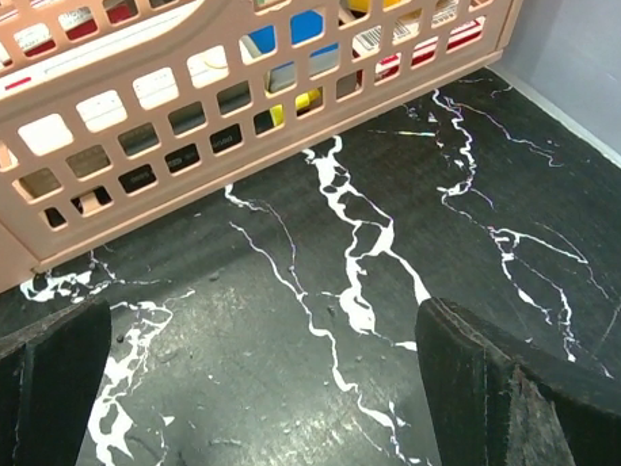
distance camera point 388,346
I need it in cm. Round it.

21cm

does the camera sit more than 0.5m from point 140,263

no

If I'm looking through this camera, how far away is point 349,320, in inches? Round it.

9in

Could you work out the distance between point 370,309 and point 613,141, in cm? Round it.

17cm

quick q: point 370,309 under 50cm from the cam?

yes

